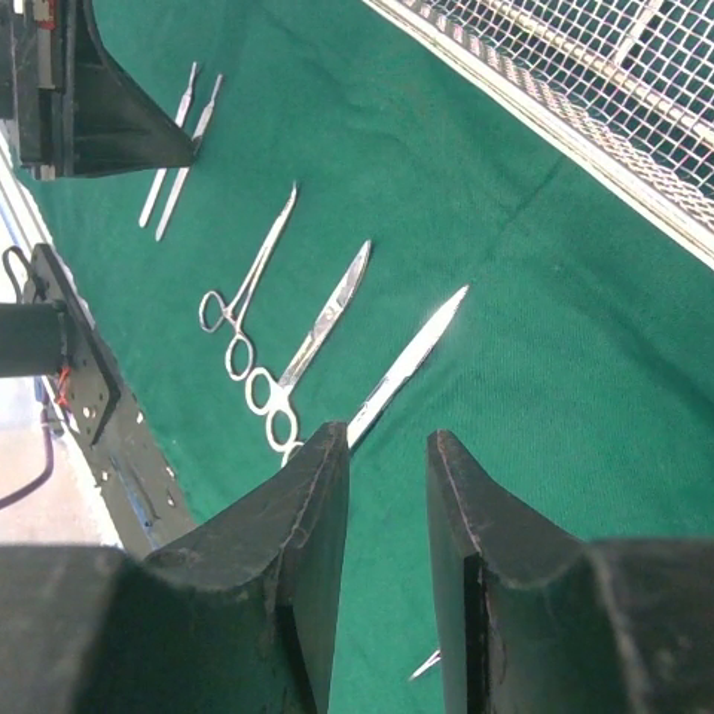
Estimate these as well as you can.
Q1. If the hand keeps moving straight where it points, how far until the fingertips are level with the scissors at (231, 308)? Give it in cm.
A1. approx. 19.7 centimeters

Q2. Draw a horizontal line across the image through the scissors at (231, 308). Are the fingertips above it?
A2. no

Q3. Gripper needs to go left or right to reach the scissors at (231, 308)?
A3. left

